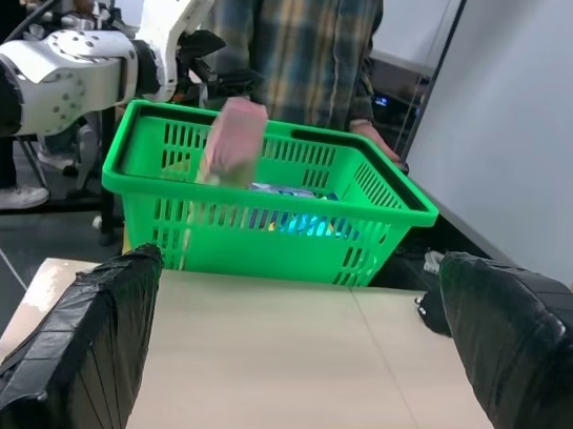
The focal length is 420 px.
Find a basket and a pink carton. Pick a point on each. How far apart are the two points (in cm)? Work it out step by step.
Basket: pixel (262, 215), depth ~ 50.7 cm
Pink carton: pixel (232, 142), depth ~ 47.0 cm
Gap across the image ~ 8.7 cm
Depth gap = 50.7 - 47.0 = 3.7 cm
Straight-line distance = sqrt(gap across the image**2 + depth gap**2) = sqrt(8.7**2 + 3.7**2) = 9.5 cm
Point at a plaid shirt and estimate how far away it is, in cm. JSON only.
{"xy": [299, 40], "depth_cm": 78.7}
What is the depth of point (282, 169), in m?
0.746
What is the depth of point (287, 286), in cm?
53.0
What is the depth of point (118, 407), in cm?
7.4
